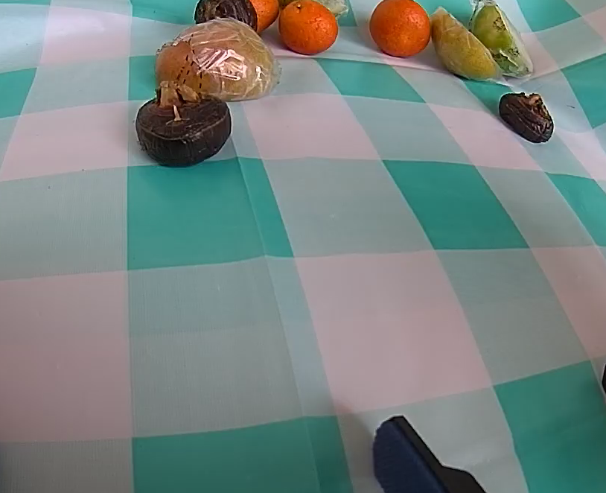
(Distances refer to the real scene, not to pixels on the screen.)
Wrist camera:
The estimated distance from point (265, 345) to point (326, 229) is six centimetres.
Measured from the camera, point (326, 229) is seventeen centimetres away.
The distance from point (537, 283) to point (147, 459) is seventeen centimetres.
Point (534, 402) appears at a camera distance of fourteen centimetres.
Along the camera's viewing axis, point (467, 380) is fourteen centimetres out.
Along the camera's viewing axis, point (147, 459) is ten centimetres out.
